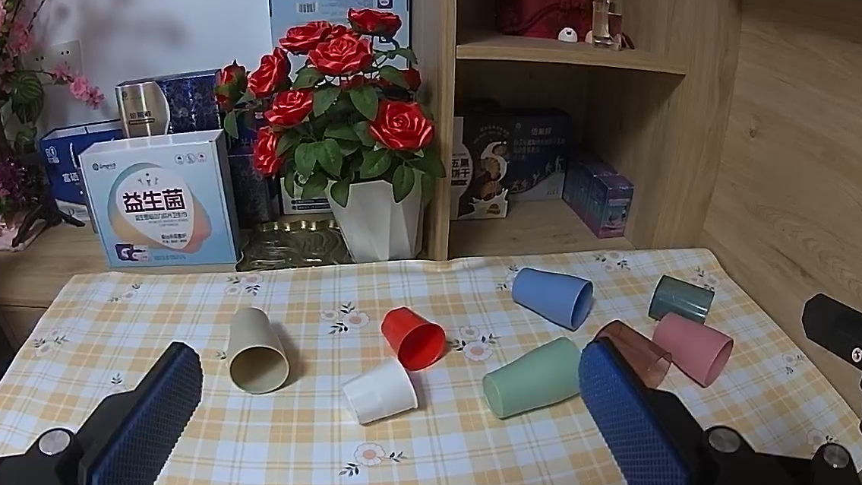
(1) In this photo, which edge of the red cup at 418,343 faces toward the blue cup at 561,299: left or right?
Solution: right
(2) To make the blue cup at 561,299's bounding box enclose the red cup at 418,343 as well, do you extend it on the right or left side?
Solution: left
